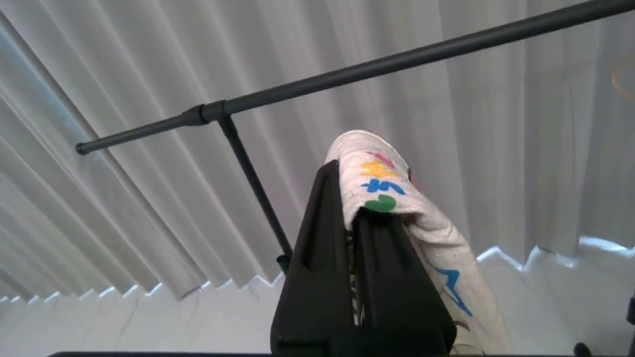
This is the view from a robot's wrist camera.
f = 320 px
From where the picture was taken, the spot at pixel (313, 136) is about 1.28 m away.
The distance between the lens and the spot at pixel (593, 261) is 1.30 m.
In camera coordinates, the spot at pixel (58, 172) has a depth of 1.59 m.
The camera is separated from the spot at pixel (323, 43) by 1.06 m.
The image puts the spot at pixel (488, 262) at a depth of 1.44 m.
